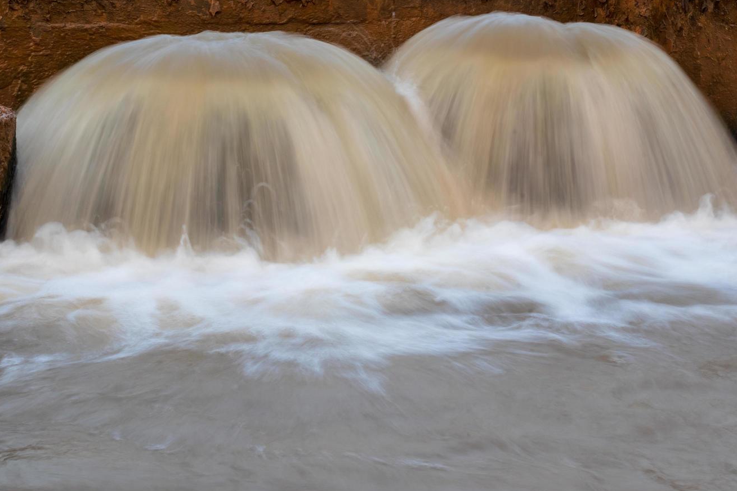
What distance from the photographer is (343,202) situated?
3.36 metres

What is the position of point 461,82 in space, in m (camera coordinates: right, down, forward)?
(0.41, -0.72, 3.98)

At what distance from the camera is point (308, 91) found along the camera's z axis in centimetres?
349

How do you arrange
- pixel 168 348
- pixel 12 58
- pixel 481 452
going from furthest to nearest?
1. pixel 12 58
2. pixel 168 348
3. pixel 481 452

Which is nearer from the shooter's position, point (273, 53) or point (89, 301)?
point (89, 301)

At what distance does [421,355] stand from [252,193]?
3.92 ft

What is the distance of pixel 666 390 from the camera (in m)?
2.09

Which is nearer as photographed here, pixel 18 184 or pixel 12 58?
pixel 18 184

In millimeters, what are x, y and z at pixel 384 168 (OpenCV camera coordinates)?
(64, -303, 3524)

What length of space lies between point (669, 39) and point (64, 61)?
10.0 feet

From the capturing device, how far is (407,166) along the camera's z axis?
11.9 ft

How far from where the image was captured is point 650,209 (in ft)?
12.8

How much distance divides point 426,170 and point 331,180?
1.66 ft

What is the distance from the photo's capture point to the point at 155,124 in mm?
3293

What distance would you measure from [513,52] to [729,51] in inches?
55.8

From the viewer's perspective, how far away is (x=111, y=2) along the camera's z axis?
410 centimetres

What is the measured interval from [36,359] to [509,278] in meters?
1.54

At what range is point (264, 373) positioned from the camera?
2.16 metres

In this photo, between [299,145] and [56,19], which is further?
[56,19]

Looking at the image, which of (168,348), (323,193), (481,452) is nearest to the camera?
(481,452)

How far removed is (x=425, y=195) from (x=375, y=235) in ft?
1.17

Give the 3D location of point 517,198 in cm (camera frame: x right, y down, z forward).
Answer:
(63, -20, 383)

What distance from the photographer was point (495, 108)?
389cm
